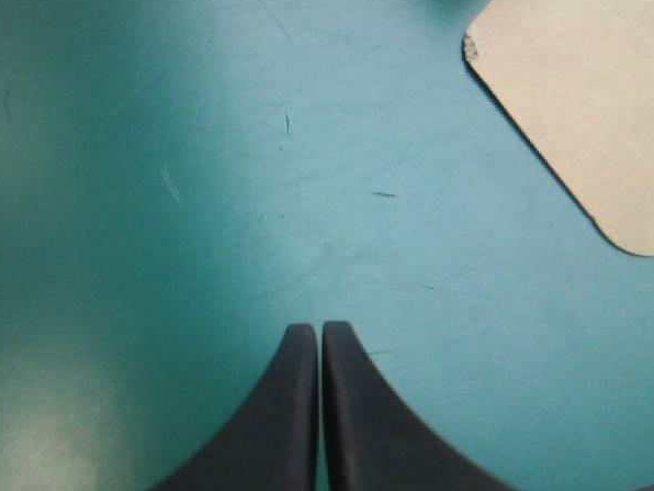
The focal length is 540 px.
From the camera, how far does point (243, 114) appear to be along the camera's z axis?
0.223 metres

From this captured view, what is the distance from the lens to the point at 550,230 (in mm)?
220

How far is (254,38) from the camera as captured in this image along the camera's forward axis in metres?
0.231

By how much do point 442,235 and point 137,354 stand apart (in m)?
0.124

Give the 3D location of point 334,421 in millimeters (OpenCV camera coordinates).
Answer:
(1, 28, 90)

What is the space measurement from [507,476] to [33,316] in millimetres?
180

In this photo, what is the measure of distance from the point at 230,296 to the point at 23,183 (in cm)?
9.3

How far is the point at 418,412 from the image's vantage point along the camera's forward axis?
0.661ft

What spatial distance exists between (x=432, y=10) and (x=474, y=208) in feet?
0.303

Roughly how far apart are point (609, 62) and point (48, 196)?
0.240 metres

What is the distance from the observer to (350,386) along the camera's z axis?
0.293 ft

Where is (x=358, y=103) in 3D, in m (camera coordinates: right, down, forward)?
(0.013, -0.060, 0.227)

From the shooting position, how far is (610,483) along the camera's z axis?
0.200 metres

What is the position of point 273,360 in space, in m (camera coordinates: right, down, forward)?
(-0.010, 0.021, 0.098)

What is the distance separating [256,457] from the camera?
7.0cm

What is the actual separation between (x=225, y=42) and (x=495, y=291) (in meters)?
0.152

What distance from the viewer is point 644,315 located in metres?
0.214

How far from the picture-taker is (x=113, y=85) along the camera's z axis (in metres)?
0.223
